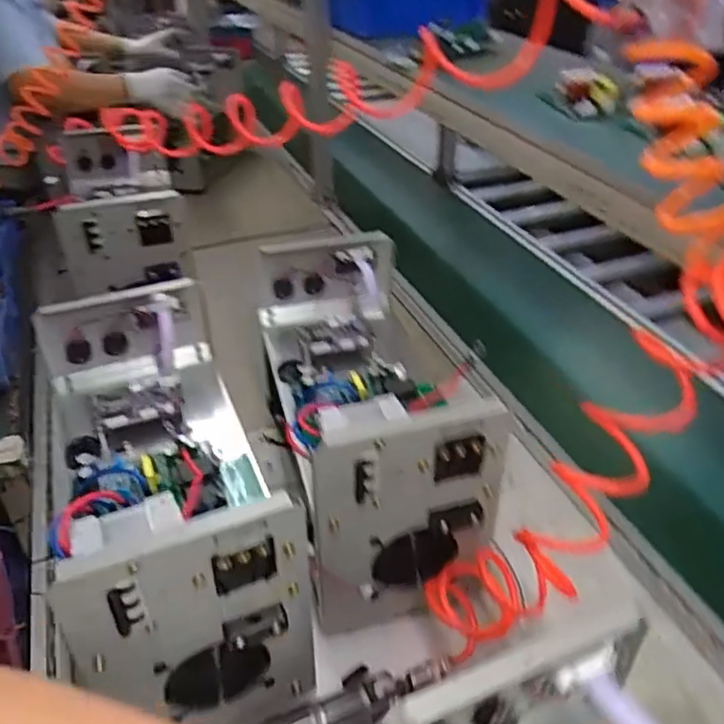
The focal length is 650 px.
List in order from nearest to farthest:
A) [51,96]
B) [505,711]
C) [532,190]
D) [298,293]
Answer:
[505,711]
[298,293]
[51,96]
[532,190]

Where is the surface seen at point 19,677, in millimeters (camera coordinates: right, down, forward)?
(-191, 176, 375)

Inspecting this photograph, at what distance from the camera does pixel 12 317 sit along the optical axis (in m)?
1.022

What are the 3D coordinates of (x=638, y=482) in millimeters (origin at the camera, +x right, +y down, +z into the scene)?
(233, 101, 560)

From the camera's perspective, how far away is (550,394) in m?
1.346

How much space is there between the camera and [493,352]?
4.589ft

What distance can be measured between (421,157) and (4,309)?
1.054 m

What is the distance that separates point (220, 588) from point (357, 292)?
1.502 ft

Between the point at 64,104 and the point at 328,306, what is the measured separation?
0.837 metres

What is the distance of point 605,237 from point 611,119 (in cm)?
64.7

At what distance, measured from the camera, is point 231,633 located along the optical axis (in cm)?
52.3

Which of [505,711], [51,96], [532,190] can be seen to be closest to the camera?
[505,711]

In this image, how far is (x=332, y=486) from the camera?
571 mm

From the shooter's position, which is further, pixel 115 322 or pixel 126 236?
pixel 126 236

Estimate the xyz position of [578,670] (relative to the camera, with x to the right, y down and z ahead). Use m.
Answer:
(0.130, 0.184, 0.402)

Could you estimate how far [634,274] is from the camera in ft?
4.402

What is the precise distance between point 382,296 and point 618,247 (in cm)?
79.3

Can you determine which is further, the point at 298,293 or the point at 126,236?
the point at 126,236

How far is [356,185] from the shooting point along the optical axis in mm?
1482

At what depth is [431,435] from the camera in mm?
567

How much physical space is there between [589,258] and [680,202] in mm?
988

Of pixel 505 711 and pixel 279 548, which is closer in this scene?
pixel 505 711

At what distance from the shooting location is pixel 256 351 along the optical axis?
1192mm
